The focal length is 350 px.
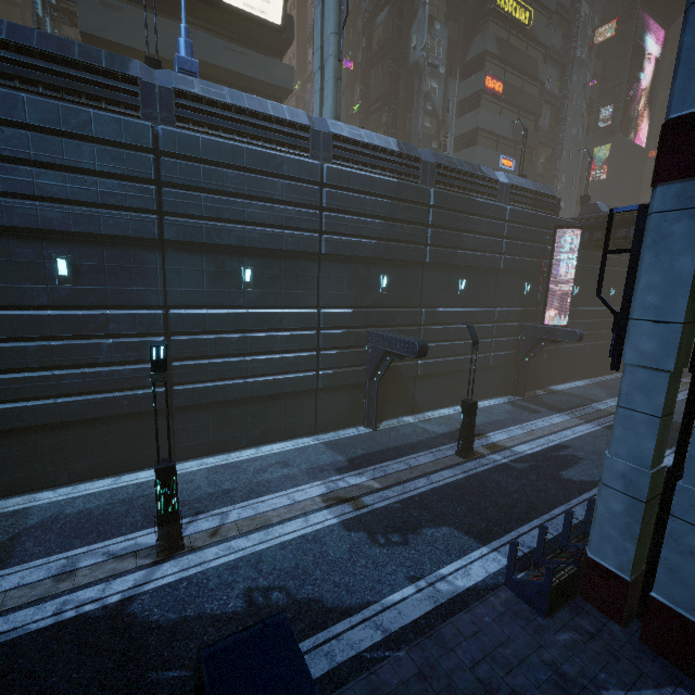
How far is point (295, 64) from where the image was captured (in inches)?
1763

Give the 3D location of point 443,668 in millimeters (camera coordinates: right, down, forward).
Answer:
(1817, 6067, 6570)

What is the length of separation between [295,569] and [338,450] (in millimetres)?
6496

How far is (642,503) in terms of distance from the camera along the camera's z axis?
6.98 m

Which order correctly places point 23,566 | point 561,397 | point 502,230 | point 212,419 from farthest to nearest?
1. point 561,397
2. point 502,230
3. point 212,419
4. point 23,566

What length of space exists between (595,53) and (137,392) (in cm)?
6049

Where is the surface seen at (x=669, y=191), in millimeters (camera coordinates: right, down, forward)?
(5878, -2845, 6344)

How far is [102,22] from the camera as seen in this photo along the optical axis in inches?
734

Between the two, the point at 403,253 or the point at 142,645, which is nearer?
the point at 142,645

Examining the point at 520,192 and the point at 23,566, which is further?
the point at 520,192

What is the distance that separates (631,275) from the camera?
23.5 feet

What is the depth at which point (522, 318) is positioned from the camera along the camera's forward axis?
75.0 feet

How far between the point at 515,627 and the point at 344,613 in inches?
144

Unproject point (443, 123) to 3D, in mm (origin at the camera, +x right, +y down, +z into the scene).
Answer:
(8919, -20811, 32250)

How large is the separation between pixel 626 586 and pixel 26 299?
1713 cm

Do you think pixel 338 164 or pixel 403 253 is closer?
pixel 338 164

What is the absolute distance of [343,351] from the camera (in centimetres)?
1630

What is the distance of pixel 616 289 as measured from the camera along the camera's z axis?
29.1 m

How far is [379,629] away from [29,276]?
13381mm

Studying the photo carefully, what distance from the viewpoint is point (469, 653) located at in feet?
22.5

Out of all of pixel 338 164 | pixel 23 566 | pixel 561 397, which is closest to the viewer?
pixel 23 566

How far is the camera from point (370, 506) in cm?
1129

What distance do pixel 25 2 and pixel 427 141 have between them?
44003 mm
